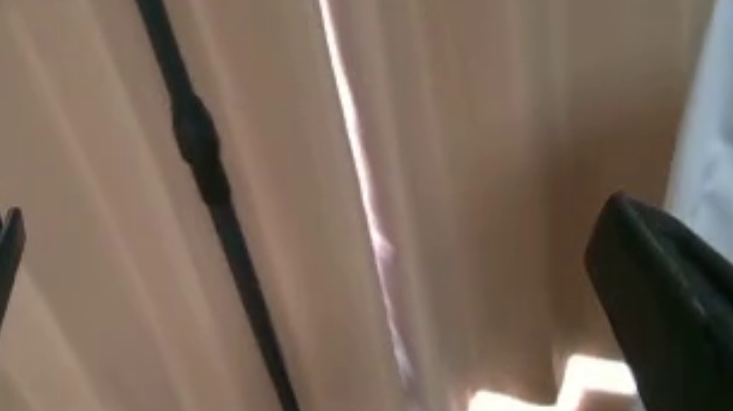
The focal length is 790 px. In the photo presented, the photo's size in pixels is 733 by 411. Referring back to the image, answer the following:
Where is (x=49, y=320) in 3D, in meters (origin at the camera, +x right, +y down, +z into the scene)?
(-0.369, 0.134, 0.871)

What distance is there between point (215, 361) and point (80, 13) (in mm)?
485

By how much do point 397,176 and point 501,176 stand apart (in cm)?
14.1

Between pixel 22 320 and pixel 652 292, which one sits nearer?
pixel 652 292

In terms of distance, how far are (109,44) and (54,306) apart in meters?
0.332

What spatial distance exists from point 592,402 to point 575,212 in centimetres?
36.7

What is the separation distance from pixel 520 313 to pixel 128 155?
0.618m

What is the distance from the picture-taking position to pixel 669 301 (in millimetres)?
148

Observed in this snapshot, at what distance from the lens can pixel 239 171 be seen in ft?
2.902

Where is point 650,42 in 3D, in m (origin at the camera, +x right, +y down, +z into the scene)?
(0.312, -0.181, 0.957)

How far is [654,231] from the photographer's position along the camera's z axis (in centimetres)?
16.2

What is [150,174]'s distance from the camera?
0.782 metres

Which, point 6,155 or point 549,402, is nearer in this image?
point 6,155

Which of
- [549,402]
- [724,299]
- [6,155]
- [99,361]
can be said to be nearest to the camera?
[724,299]

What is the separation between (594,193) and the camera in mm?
1061

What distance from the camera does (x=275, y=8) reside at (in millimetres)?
749

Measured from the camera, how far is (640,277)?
0.516 feet

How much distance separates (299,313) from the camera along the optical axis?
1054 mm

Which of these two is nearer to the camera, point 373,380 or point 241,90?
point 241,90

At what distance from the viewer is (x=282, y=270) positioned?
39.22 inches

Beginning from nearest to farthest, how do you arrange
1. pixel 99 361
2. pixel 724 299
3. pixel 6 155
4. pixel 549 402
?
pixel 724 299 < pixel 6 155 < pixel 99 361 < pixel 549 402

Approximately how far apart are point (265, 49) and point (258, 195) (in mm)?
197

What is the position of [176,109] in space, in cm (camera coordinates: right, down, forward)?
(-14.5, -7.3, 59.5)
